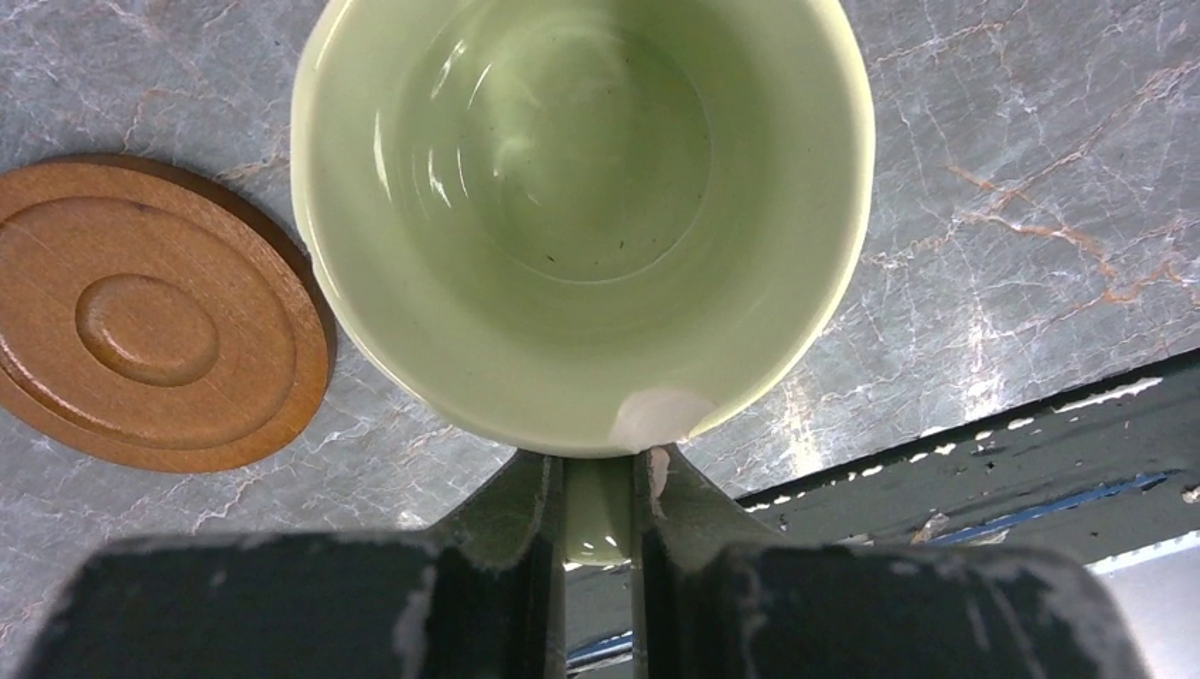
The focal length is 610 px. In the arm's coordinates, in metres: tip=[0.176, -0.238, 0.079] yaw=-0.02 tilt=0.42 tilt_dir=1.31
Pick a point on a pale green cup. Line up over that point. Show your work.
Pale green cup: at (580, 163)
Where the gripper would land: (581, 302)
Error right in the picture ≈ -0.002 m
Error up in the picture ≈ 0.055 m
Picture right, in the arm's axes = (cos(yaw), sin(yaw)) = (cos(-0.02), sin(-0.02)) = (1.000, -0.020)
Picture up, in the arm's axes = (-sin(yaw), cos(yaw)) = (0.020, 1.000)
Move = error right * picture right + error up * picture up = -0.002 * (1.000, -0.020) + 0.055 * (0.020, 1.000) = (-0.001, 0.055) m
Target = tip + move = (0.176, -0.238) + (-0.001, 0.055) = (0.175, -0.183) m
Length of the move = sqrt((-0.001)^2 + 0.055^2) = 0.055 m
Lined up to begin with (within 0.02 m)? 0.055 >= 0.02, so no
